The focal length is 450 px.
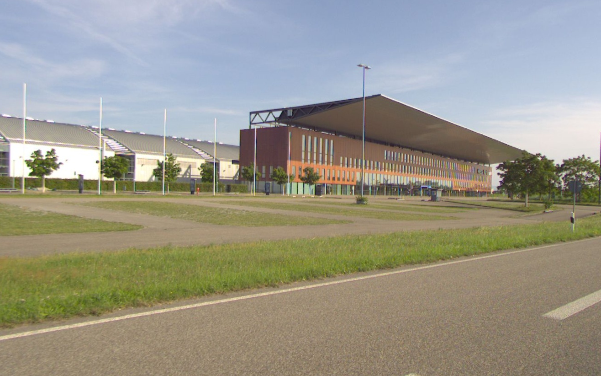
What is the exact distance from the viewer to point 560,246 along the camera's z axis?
14321 millimetres

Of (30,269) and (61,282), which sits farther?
(30,269)

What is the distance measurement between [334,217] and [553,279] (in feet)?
90.7

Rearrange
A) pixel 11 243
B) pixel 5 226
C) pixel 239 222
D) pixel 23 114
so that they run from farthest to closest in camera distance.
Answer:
pixel 23 114, pixel 239 222, pixel 5 226, pixel 11 243

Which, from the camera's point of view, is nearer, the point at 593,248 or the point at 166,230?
the point at 593,248

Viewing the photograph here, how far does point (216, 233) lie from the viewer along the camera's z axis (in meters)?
22.7

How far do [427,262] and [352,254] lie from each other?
181 centimetres

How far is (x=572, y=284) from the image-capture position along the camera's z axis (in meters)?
7.97

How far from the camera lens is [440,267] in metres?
9.81

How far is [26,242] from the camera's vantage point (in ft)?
56.6

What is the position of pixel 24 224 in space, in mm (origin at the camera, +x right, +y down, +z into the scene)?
(-13902, 1760, 22867)

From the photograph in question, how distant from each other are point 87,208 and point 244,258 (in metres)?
28.5

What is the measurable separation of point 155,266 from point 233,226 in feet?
54.5

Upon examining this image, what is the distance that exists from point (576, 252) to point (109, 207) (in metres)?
33.5

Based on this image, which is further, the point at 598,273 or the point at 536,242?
the point at 536,242

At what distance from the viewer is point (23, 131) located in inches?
2027

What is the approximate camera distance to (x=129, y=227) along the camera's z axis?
76.1ft

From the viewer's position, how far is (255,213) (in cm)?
3682

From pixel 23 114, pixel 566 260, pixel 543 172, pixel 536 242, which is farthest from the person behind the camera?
pixel 543 172

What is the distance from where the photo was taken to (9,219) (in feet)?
81.0

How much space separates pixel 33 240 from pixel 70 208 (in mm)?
17448

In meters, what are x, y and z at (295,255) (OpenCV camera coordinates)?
(-0.11, 1.44, 9.96)

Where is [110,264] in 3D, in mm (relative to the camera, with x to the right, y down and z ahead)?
(-4090, 1584, 9775)
